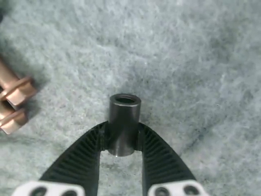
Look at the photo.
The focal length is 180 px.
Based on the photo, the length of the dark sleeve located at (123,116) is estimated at 3.7 centimeters.
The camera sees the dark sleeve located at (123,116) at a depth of 10.1 centimeters.
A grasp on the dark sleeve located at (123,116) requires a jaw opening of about 1.7 centimeters.
